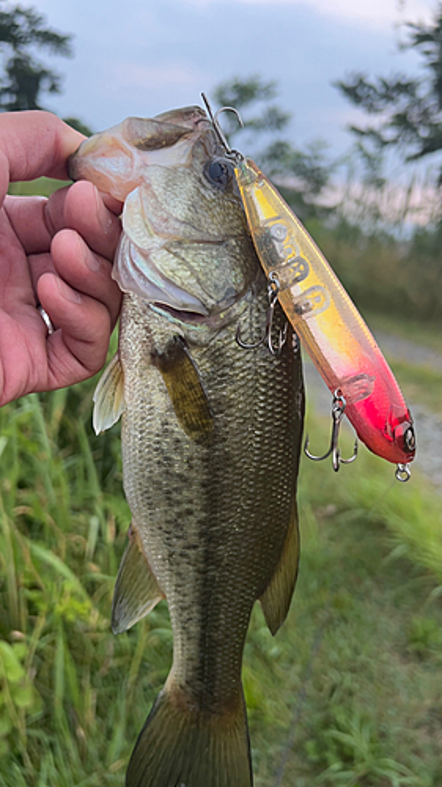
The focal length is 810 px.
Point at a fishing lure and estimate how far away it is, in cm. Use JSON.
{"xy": [326, 325], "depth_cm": 24.1}
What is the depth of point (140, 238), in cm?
27.9
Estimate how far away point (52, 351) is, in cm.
33.6
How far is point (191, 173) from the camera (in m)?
0.288
